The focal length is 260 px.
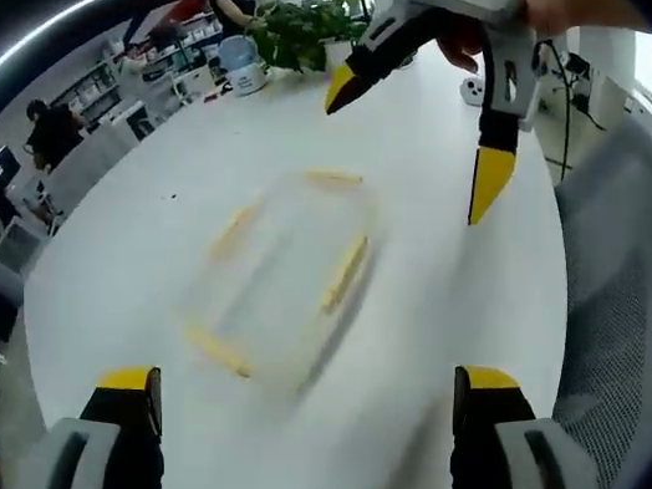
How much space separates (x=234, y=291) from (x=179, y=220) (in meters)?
0.19

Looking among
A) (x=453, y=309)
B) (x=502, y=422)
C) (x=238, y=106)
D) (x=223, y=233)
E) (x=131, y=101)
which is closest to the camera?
(x=502, y=422)

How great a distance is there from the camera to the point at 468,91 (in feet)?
1.40

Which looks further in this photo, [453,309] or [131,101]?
[131,101]

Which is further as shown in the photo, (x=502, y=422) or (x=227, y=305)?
(x=227, y=305)

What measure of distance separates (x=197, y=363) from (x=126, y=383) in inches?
6.91

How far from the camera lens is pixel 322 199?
0.33m

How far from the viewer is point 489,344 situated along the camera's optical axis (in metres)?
0.18

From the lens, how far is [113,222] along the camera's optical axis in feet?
1.43

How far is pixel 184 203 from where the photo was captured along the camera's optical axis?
395 millimetres

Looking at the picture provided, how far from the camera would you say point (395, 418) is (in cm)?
16.3

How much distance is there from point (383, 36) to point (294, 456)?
1.073 feet

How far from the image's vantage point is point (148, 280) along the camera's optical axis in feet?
0.99

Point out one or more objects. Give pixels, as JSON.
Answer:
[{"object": "clear container", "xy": [286, 276]}]

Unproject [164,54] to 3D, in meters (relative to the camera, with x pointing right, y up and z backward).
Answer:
(-2.929, 3.531, -3.197)

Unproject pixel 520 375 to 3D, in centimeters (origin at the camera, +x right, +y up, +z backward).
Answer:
(16.4, -10.8, -15.4)

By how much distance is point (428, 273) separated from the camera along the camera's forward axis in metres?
0.24

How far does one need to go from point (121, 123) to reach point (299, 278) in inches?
113.43
